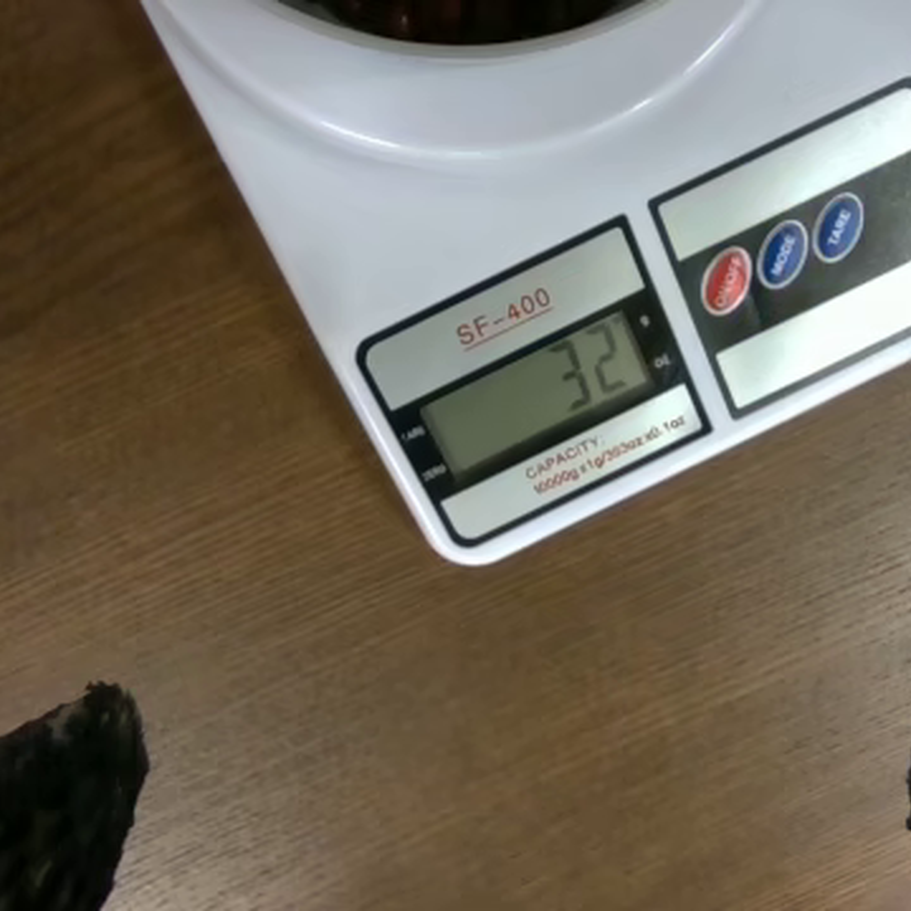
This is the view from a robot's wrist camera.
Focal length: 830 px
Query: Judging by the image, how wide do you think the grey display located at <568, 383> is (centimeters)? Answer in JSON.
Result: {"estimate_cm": 1.8}
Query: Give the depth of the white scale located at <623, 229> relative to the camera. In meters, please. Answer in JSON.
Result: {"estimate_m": 0.183}
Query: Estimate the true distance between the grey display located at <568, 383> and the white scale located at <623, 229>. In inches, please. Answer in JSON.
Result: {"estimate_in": 1.4}
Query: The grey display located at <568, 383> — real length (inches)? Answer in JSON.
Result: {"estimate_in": 2.0}
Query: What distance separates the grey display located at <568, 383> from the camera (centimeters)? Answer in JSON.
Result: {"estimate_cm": 19.1}
